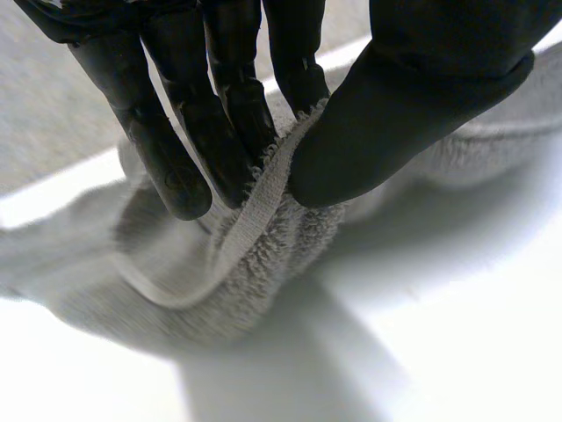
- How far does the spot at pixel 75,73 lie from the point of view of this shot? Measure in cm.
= 56.0
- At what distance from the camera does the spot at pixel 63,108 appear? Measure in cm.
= 57.0
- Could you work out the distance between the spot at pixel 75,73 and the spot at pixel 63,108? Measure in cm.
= 6.1
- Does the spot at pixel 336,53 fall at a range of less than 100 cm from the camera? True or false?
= True
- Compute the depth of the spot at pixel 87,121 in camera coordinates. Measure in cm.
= 59.2
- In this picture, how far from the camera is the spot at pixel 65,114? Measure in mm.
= 574
